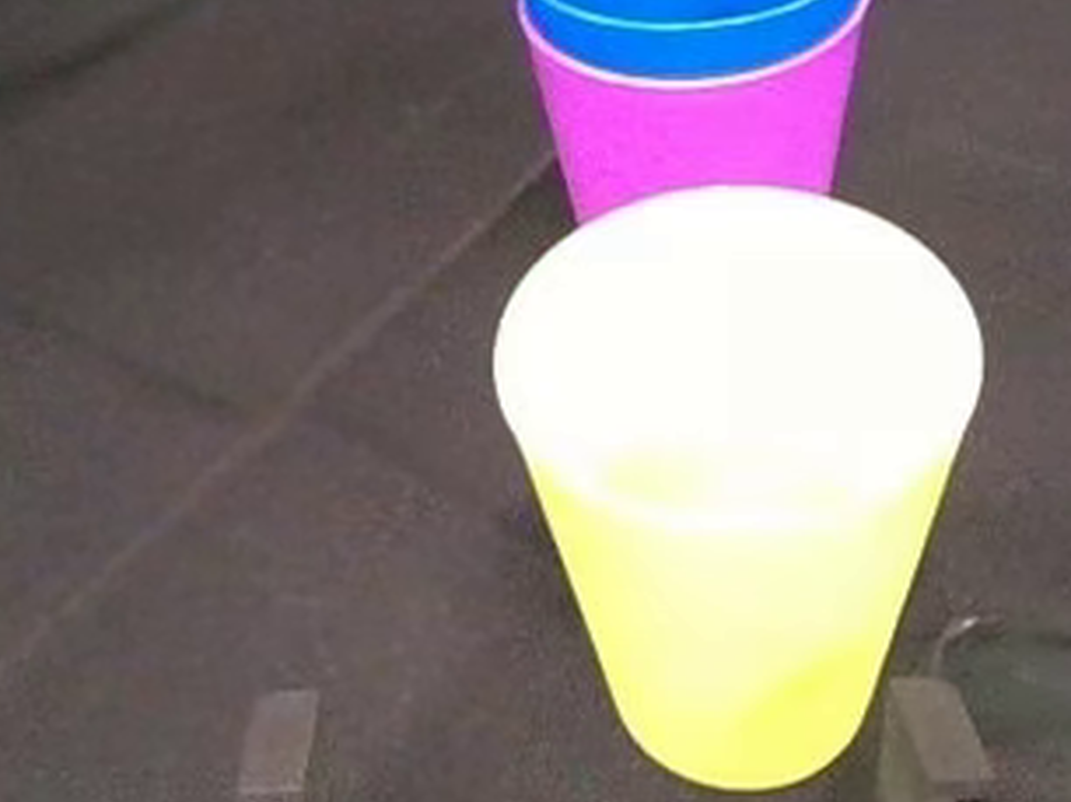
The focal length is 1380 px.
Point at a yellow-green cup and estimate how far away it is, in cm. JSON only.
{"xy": [740, 369], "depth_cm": 21.5}
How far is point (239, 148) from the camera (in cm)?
37.2
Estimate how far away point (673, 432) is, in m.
0.219
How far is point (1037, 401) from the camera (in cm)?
27.6
